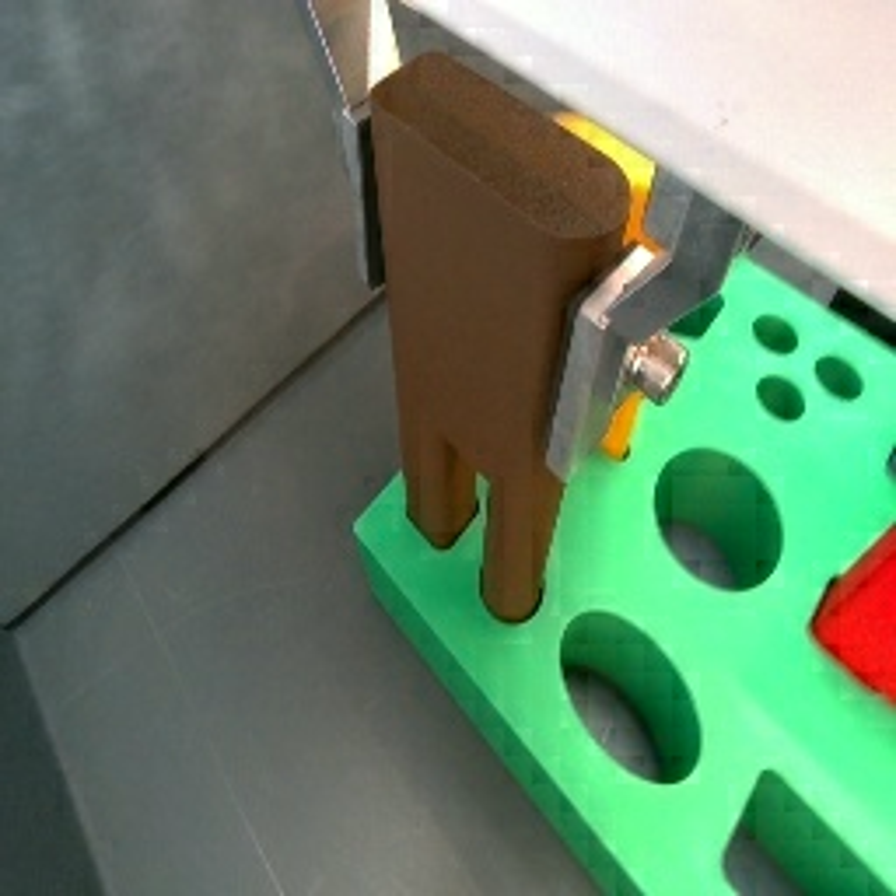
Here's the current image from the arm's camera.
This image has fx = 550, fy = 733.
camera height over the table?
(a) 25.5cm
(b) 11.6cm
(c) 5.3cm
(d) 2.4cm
a
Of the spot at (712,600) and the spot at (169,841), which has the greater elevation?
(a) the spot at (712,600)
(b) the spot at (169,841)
a
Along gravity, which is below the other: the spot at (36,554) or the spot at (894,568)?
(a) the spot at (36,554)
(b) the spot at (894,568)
a
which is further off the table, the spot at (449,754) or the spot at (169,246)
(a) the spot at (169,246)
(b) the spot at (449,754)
a
